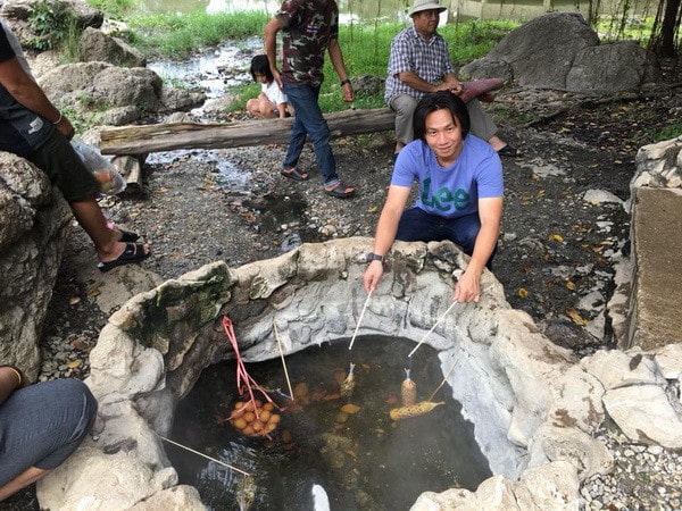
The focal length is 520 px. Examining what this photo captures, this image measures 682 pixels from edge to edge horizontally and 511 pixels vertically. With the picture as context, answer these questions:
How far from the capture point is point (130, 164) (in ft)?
17.0

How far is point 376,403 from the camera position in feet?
8.77

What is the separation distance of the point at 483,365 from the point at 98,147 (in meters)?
4.31

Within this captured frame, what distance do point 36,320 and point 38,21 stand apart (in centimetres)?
757

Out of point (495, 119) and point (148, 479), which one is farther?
point (495, 119)

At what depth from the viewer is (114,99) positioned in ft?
23.3

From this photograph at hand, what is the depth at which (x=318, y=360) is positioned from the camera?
9.92 feet

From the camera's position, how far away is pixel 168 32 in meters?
12.0

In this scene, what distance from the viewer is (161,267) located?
4035mm

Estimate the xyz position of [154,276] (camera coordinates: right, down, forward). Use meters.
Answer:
(-1.36, 0.15, 3.80)

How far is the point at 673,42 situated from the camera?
26.7 feet

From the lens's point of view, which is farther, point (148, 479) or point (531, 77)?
point (531, 77)

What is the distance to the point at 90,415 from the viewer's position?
193 cm

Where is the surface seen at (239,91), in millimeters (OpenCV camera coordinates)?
(-1597, -2578, 8164)

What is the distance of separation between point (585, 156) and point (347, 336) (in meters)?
3.71

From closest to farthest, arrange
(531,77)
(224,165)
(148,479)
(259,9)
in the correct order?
(148,479) → (224,165) → (531,77) → (259,9)

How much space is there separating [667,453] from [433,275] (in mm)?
1370

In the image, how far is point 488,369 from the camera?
8.44 ft

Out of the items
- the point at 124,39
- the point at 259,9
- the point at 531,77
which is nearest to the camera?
the point at 531,77

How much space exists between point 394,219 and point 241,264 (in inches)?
67.9

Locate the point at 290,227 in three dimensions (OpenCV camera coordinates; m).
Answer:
(-0.45, -0.25, 4.66)

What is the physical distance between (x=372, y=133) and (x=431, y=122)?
3.37m

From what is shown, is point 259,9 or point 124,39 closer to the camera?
point 124,39
